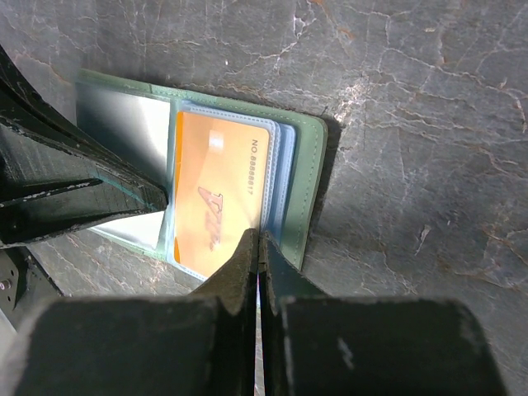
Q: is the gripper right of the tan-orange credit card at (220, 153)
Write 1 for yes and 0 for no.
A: 1
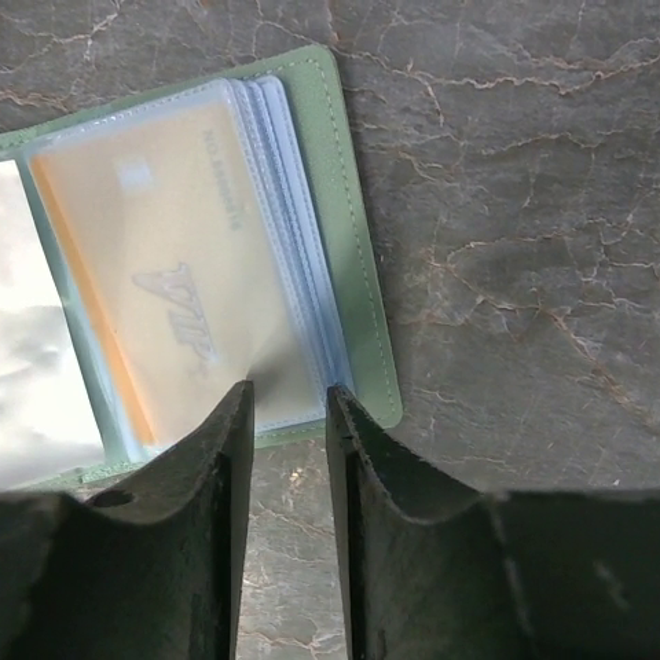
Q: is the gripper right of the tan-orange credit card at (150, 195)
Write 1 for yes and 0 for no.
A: 1
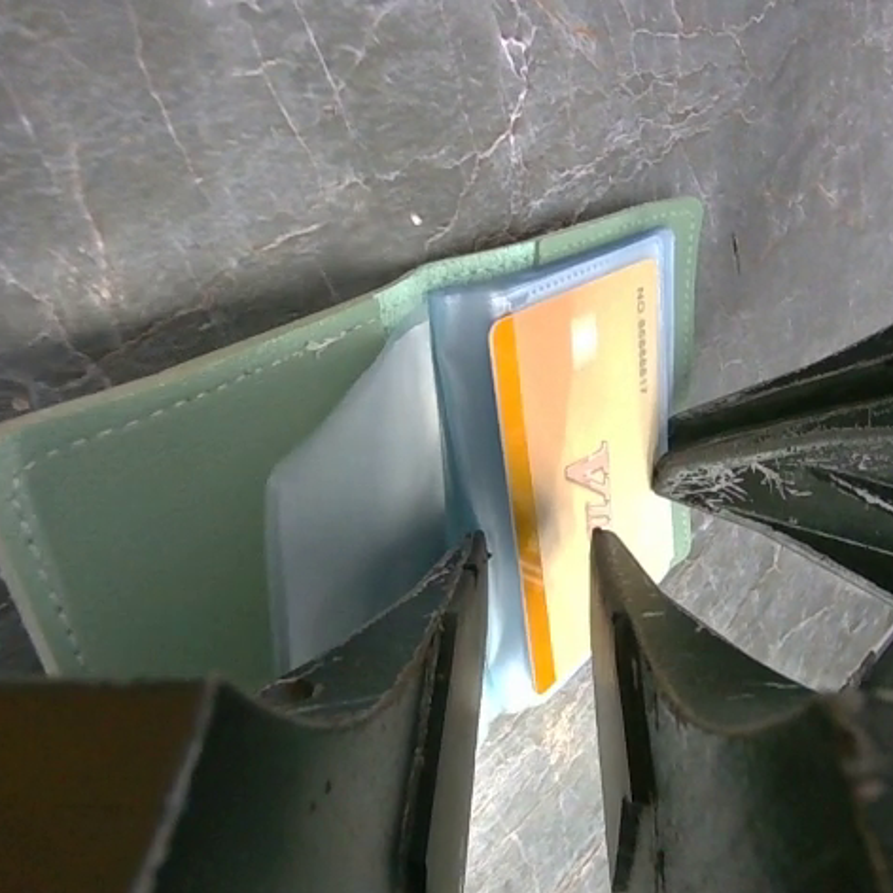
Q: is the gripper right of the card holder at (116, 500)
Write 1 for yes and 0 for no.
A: 1
